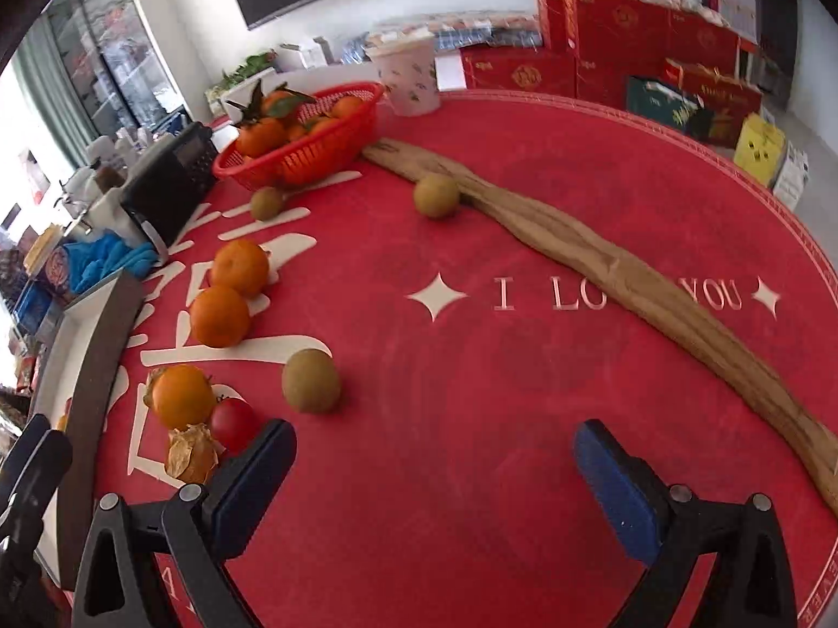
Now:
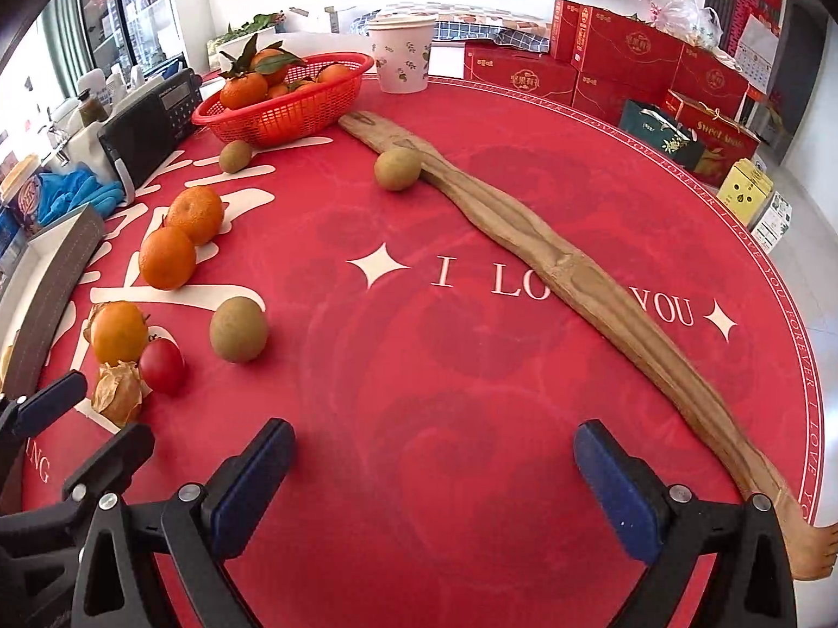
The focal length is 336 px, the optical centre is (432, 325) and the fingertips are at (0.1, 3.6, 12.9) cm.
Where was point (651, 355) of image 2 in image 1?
[709, 345]
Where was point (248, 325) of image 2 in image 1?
[320, 374]
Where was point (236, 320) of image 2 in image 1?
[307, 371]
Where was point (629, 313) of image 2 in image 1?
[683, 307]
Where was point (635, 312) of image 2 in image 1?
[688, 305]
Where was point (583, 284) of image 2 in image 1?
[636, 285]
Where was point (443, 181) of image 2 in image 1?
[482, 202]
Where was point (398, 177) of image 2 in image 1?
[439, 204]
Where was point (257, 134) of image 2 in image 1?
[283, 179]
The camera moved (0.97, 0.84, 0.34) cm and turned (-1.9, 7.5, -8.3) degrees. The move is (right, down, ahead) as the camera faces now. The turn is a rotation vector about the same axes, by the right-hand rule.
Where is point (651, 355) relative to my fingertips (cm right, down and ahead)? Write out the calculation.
Match in image 1: (709, 345)
Lens distortion: too large to triangulate
Depth by eye: about 12.2 cm
Right of the camera: about 9.4 cm
Down from the camera: about 1.3 cm
From the fingertips = (right, down, depth) - fingertips = (9.4, 1.3, 12.2) - (0.1, 3.6, 12.9) = (9.3, -2.3, -0.7) cm
Between the fingers? no
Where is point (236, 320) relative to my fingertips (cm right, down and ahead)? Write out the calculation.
Match in image 1: (307, 371)
Lens distortion: too large to triangulate
Depth by eye: about 11.5 cm
Right of the camera: about -7.6 cm
Down from the camera: about -0.2 cm
From the fingertips = (right, down, depth) - fingertips = (-7.6, -0.2, 11.5) - (0.1, 3.6, 12.9) = (-7.7, -3.8, -1.4) cm
Between the fingers? no
